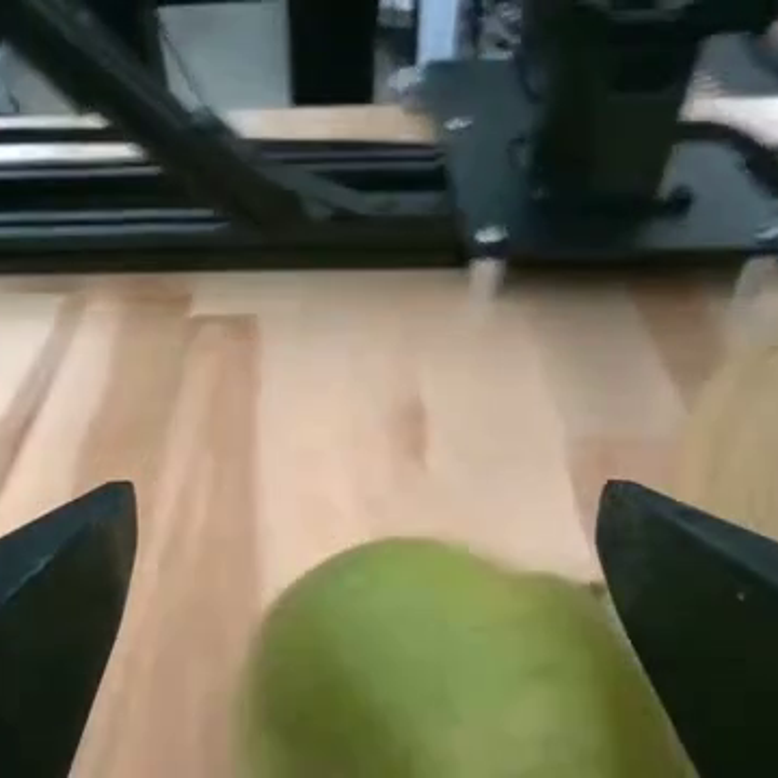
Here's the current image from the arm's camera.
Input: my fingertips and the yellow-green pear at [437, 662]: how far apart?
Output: 0.9in.
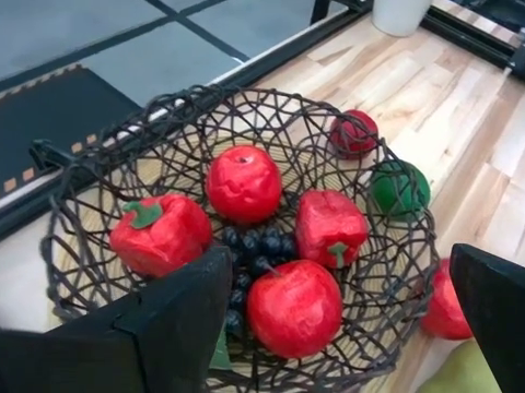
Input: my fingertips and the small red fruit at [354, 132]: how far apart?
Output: 11.4in.
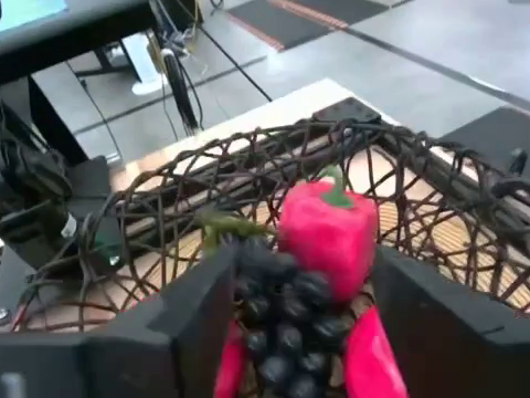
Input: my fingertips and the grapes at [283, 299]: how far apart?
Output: 5.2in.
